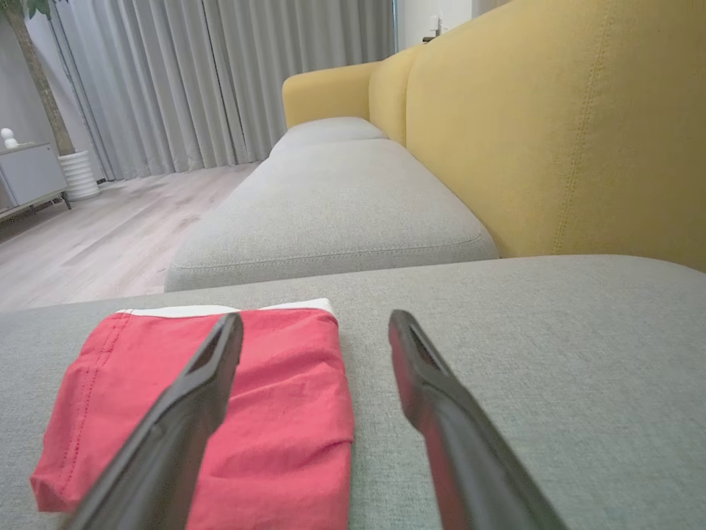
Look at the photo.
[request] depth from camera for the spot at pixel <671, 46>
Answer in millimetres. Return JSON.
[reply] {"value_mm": 441}
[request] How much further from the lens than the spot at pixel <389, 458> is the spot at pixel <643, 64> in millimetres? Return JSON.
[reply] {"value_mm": 263}
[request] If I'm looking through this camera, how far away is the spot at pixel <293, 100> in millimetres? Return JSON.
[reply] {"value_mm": 2659}
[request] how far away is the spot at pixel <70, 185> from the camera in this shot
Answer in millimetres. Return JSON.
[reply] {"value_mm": 2675}
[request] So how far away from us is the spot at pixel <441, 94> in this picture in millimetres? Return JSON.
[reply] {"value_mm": 1017}
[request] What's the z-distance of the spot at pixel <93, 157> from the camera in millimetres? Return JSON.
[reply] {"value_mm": 3311}
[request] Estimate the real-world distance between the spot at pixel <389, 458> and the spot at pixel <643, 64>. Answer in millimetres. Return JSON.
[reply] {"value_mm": 522}
